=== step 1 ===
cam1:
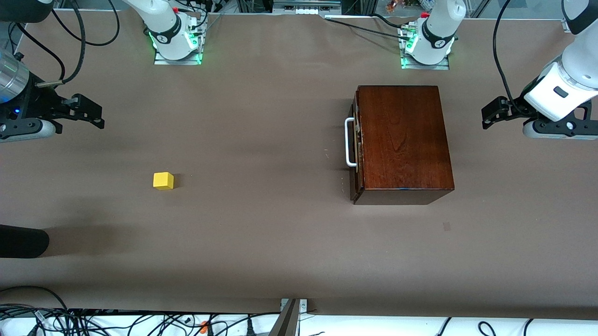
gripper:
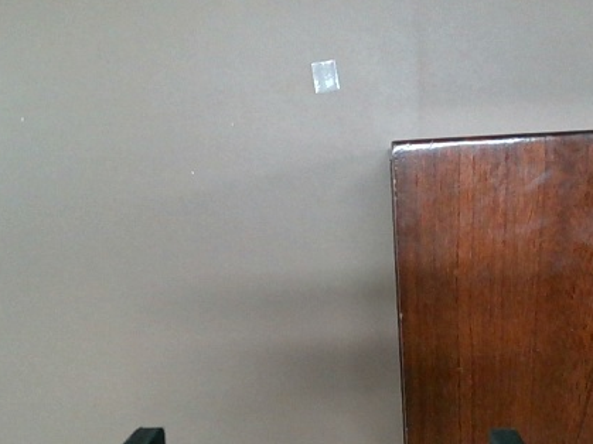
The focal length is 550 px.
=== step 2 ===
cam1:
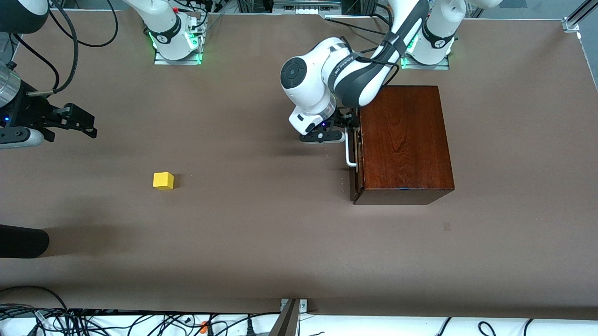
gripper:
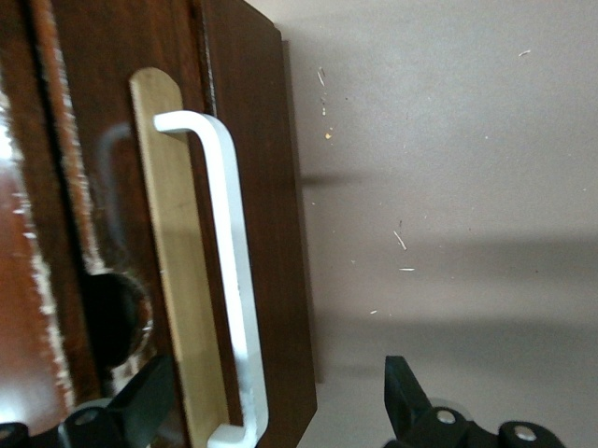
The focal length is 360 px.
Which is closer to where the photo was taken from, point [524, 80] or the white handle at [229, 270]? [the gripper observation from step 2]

The white handle at [229, 270].

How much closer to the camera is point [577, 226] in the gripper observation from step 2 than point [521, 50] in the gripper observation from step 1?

279 mm.

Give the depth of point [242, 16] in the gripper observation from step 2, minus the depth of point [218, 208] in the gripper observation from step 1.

-351 mm.

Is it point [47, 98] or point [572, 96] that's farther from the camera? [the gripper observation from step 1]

Point [47, 98].

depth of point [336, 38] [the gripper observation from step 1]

Approximately 540 mm.

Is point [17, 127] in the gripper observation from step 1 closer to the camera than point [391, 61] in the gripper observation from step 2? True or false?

False.

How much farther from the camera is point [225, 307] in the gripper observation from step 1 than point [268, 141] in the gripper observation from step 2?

331 mm.

